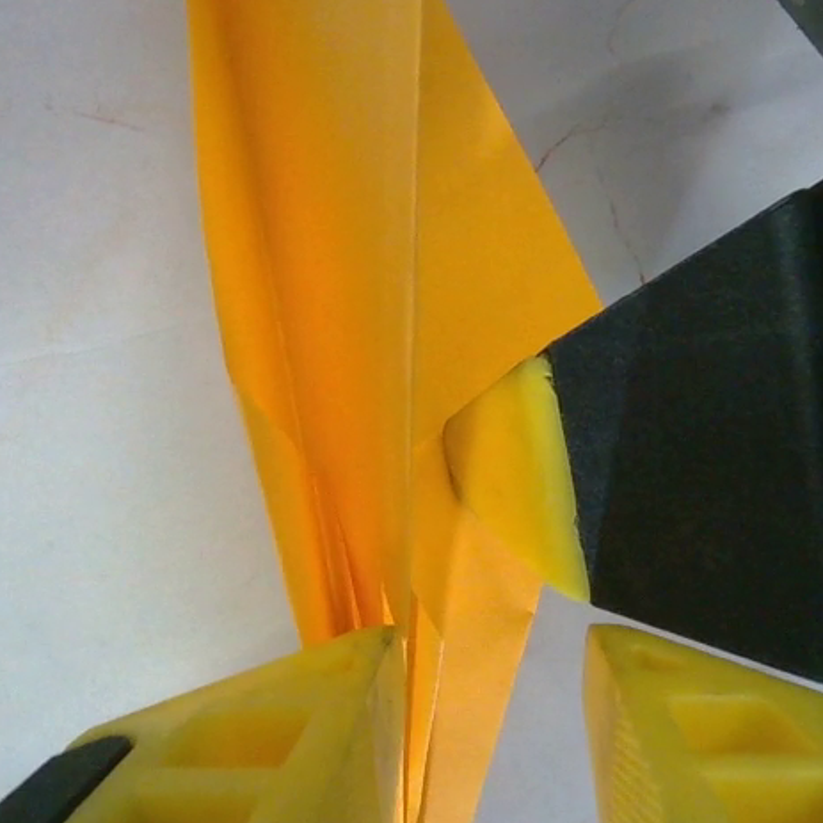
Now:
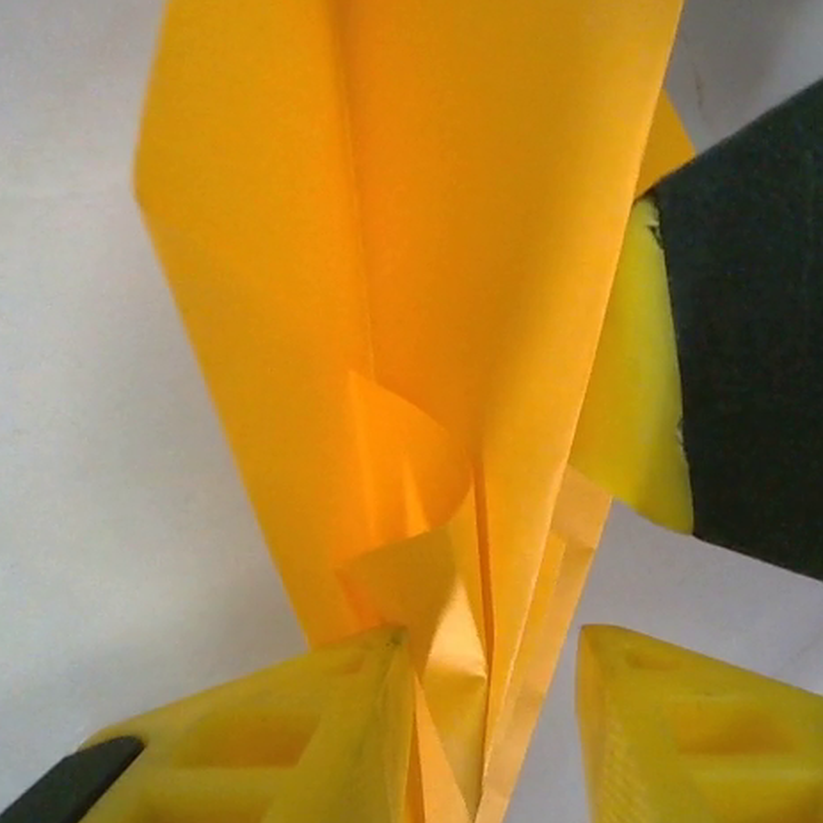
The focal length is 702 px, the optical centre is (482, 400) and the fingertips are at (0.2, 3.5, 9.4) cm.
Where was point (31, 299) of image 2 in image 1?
[61, 435]
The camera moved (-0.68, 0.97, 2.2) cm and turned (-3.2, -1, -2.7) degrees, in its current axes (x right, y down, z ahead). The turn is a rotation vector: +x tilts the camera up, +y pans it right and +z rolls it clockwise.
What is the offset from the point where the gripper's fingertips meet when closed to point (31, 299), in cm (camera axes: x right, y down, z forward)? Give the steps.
In image 1: (61, 435)
Lens distortion: small
Without the rotation = (61, 435) rotated by (3.2, 1, 2.7) degrees = (77, 376)
Disparity in y = 376 - 299 = 77 px
Pixels from centre = 376 - 400 = -24 px
Depth = (focal length * move down - pixels from centre * move ahead) / disparity = (702 * 0.97 - (-24) * 2.2) / 77 = (680.94 - (-52.8)) / 77 = 733.74 / 77 = 9.5 cm
Right of the camera = (x - centre x) * depth / focal length = (31 - 482) * 9.5 / 702 = -6.1 cm
Down from the camera = (y - centre y) * depth / focal length = (299 - 400) * 9.5 / 702 = -1.4 cm
Offset = (right, down, depth) - fingertips = (-6.1, -1.4, 9.5) - (0.2, 3.5, 9.4) = (-6.3, -4.9, 0.1) cm
If I closed now, would that point be between the fingertips? no
